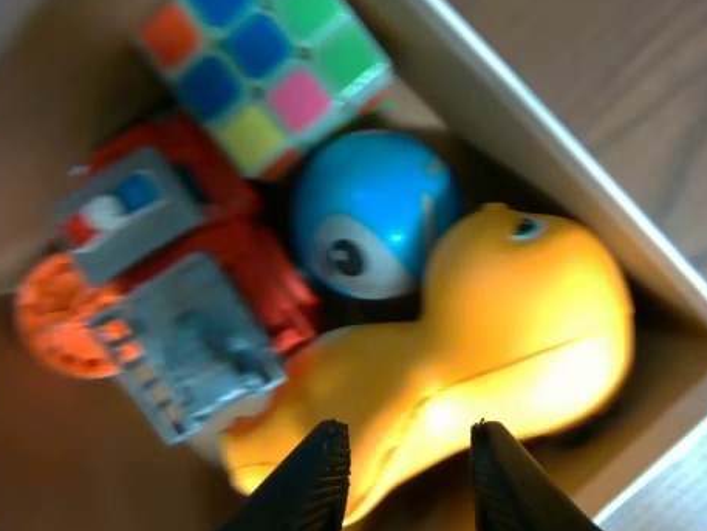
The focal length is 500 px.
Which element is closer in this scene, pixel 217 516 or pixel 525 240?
pixel 525 240

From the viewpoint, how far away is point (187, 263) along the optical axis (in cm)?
15.4

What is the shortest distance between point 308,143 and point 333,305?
5.4 centimetres

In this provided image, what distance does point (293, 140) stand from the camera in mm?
155

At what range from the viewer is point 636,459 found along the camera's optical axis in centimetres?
13.7

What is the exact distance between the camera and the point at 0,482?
150 mm

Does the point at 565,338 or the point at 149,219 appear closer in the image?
the point at 565,338

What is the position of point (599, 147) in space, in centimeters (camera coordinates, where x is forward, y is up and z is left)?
(20.1, 4.9, -10.3)

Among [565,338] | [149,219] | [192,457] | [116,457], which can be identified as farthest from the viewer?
[192,457]

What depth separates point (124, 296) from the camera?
0.517 feet

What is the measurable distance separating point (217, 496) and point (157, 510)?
0.089 feet

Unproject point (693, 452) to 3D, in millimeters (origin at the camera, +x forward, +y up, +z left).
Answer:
(213, -86, -156)

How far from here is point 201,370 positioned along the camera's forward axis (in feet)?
0.502

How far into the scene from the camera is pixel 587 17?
194mm

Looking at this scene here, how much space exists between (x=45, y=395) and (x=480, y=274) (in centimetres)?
15.3

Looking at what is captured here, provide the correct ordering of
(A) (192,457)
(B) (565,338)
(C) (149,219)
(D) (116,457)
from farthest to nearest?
(A) (192,457), (D) (116,457), (C) (149,219), (B) (565,338)

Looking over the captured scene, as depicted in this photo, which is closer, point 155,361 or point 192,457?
point 155,361

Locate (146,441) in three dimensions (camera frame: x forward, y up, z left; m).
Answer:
(0.196, -0.066, 0.077)

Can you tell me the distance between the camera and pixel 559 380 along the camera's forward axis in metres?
0.137

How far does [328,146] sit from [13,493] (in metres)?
0.135

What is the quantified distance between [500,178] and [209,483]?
6.59 inches

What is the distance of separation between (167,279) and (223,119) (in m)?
0.051

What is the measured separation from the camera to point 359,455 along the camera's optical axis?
5.55 inches
